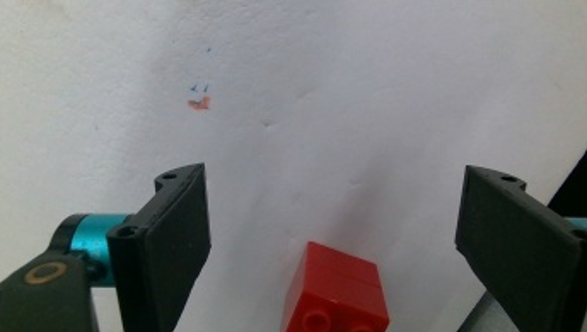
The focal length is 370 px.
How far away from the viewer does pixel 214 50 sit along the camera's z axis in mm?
146

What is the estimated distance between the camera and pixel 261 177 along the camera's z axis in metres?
0.156

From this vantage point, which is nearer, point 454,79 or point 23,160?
point 454,79

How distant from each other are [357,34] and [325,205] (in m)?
0.069

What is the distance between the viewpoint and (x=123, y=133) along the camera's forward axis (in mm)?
157

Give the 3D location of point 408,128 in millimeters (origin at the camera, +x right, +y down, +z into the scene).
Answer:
(46, -15, 147)

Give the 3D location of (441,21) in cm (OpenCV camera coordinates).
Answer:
(5.5, -5.4, 13.8)

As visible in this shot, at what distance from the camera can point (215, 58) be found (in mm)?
146

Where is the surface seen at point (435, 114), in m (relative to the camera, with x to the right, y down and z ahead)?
(0.056, -0.020, 0.145)

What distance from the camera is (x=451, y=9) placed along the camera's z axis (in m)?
0.136

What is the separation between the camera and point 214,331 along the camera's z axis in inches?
6.96

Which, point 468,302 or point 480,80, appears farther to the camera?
point 468,302

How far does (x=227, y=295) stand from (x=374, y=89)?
0.113m

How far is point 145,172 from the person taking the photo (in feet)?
0.524

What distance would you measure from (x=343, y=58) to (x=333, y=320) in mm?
97

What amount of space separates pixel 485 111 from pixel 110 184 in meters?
0.160

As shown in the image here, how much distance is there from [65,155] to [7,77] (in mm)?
40

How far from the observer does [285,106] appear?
0.487 feet

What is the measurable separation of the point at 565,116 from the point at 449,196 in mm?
54

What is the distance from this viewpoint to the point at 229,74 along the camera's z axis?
147 mm
